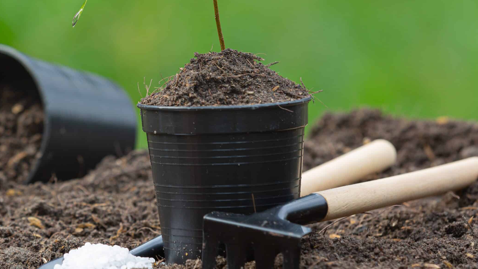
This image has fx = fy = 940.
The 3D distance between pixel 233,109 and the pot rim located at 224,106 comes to 0.004 meters.
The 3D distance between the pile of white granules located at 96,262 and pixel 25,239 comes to 0.089 meters.
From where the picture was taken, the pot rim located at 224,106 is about 0.419 meters away.
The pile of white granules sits 0.428 meters from the camera.
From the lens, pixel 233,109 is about 0.419 meters away.
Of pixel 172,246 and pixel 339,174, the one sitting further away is pixel 339,174.
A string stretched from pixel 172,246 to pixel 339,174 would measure 0.145 meters.
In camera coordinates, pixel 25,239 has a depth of 0.505 meters.
